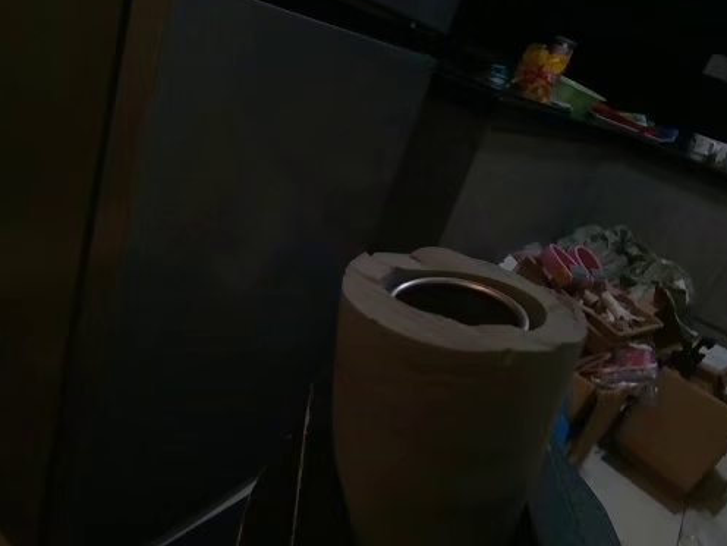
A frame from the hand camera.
Operator: Which object lies further away from the lens, the point at (144, 278) or the point at (41, 534)?
Robot: The point at (41, 534).
Operator: Which has more distance from the camera: the point at (497, 126) or the point at (142, 84)?
Robot: The point at (497, 126).
Operator: Estimate how far from the lens the point at (145, 241) is. Roughly is fine. Write numbers in words.
Robot: Fifty-eight centimetres.
Operator: distance camera the point at (151, 179)
Roughly is fine. Write numbers in words.
Robot: Fifty-five centimetres.
Operator: Q: distance between the point at (151, 179) and the point at (145, 241)? Roughly is fine. Write numbers in words.
Robot: Seven centimetres.
Operator: Please compute the straight-line distance between the point at (41, 534) and the point at (144, 278). Roughly is fine. Write numbers in words.
Robot: Forty-three centimetres.
